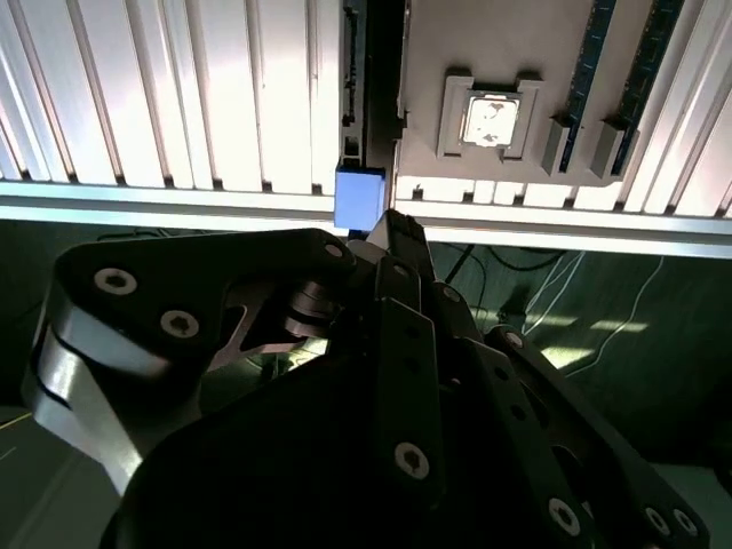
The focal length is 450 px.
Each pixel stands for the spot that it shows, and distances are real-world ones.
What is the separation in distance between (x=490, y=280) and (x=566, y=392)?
134.2 centimetres

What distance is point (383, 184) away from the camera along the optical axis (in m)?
0.185

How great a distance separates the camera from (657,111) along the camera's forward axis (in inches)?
12.35

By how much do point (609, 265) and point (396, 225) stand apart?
1.417 metres

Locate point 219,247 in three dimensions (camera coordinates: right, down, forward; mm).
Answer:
(-30, -5, 94)

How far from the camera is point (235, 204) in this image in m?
0.371

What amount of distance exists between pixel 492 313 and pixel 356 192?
136.6cm

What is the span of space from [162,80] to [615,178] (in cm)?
32.5

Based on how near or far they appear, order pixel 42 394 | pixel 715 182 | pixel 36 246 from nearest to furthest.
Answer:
1. pixel 42 394
2. pixel 715 182
3. pixel 36 246

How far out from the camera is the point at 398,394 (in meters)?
0.077

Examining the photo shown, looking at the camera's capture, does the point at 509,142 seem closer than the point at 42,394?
No

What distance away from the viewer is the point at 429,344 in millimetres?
94

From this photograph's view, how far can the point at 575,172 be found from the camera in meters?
0.333

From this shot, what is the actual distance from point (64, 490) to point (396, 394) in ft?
5.905

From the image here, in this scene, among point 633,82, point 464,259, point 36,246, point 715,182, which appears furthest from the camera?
point 36,246

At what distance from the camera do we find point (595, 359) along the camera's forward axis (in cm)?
157.8

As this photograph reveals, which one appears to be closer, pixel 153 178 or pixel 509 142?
pixel 509 142

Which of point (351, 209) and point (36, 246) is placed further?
point (36, 246)

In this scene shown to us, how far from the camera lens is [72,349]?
7.1cm

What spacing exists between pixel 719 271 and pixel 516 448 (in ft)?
5.489

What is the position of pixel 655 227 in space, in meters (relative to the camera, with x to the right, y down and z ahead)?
(0.237, -0.037, 0.364)

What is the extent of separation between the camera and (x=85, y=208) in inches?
14.75

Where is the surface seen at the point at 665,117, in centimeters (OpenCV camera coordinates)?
(21.2, -11.0, 31.5)
